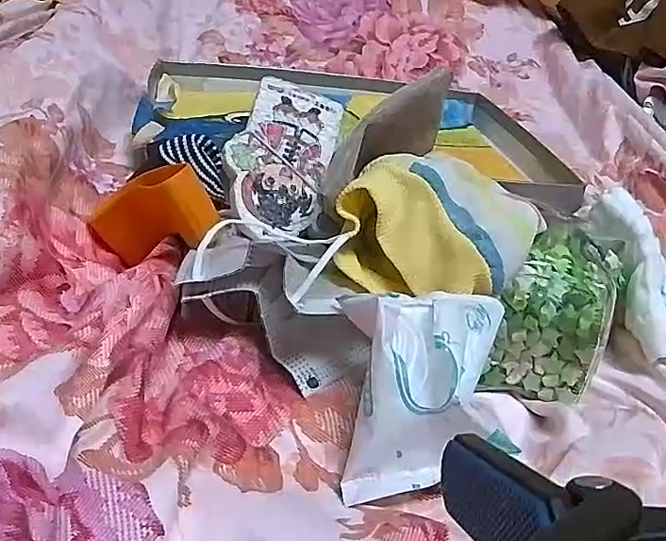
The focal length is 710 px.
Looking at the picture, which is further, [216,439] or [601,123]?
[601,123]

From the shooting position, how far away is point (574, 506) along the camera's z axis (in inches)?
3.83

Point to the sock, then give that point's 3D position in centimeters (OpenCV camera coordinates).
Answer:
[424, 235], at (4.2, -1.6, 32.6)

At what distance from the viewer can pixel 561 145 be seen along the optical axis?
68.2 cm

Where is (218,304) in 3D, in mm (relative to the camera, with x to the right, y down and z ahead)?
(-51, 15, 315)

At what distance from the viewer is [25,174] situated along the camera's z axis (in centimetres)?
33.6

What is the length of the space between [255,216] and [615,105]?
1.635ft

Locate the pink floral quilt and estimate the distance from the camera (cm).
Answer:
(37,339), 29.6 cm

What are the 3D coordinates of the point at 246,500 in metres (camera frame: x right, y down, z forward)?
(-0.030, 0.085, 0.249)

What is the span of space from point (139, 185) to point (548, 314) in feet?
0.733

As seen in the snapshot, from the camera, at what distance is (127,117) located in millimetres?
559

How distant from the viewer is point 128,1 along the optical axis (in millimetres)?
771

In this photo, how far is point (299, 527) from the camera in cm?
24.3

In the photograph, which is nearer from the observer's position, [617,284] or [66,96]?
[617,284]

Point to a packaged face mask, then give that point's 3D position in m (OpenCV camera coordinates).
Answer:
(424, 377), at (0.036, 0.041, 0.274)

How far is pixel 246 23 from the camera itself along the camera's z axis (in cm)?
77.3

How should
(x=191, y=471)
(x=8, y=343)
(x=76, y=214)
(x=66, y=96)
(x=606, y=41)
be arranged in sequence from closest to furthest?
(x=191, y=471) < (x=8, y=343) < (x=76, y=214) < (x=66, y=96) < (x=606, y=41)

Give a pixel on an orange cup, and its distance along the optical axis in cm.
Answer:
(155,211), 35.5 cm

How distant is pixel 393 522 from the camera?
252 millimetres

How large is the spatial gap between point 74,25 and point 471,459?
22.53 inches

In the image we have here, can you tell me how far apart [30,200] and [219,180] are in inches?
4.98
